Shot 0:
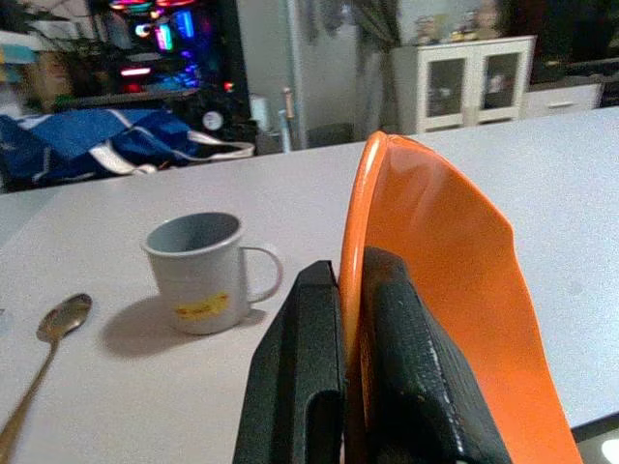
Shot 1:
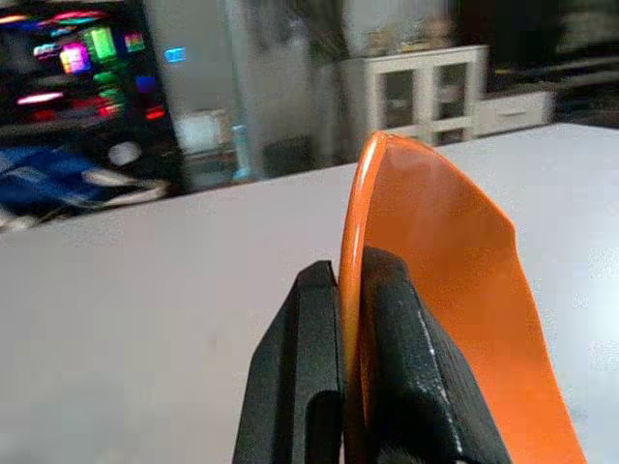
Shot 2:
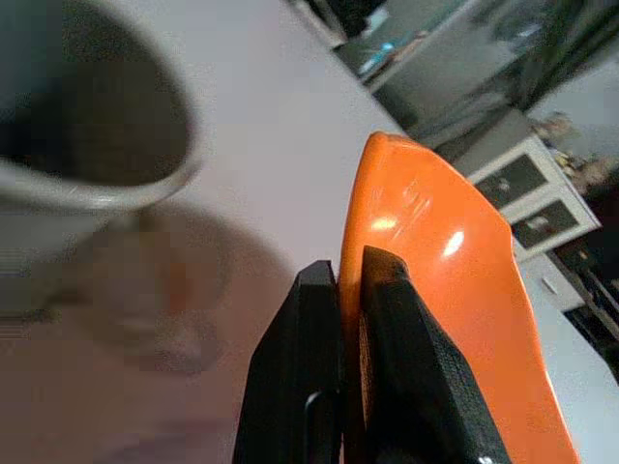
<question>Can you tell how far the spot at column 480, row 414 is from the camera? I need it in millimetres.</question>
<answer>About 60mm</answer>
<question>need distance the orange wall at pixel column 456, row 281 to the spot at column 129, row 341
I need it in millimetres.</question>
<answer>About 144mm</answer>
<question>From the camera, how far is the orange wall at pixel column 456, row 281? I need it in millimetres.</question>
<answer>About 190mm</answer>
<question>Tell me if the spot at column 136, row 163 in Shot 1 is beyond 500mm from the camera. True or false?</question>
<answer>True</answer>
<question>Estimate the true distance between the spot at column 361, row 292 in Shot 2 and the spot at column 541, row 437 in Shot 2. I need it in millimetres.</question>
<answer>About 168mm</answer>
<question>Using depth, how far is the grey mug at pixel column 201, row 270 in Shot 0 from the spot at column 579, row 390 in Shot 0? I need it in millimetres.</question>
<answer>About 250mm</answer>
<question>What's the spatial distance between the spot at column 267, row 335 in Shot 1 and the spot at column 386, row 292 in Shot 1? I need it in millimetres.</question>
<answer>About 23mm</answer>
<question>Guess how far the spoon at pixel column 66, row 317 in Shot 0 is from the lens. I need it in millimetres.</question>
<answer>About 338mm</answer>
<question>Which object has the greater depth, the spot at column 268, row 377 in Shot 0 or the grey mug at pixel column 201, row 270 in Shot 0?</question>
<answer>The grey mug at pixel column 201, row 270 in Shot 0</answer>
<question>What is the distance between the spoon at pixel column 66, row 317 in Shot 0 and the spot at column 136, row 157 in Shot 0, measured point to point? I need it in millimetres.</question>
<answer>About 612mm</answer>
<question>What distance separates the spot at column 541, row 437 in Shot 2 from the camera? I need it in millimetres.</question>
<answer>About 187mm</answer>
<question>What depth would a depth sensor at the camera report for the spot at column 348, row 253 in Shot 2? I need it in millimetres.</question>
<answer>About 84mm</answer>
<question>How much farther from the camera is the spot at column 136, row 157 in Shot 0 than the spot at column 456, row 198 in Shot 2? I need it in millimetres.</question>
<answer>704mm</answer>
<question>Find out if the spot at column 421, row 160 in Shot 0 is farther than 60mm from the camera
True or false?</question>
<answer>True</answer>
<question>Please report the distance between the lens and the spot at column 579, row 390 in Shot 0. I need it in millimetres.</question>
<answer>About 226mm</answer>
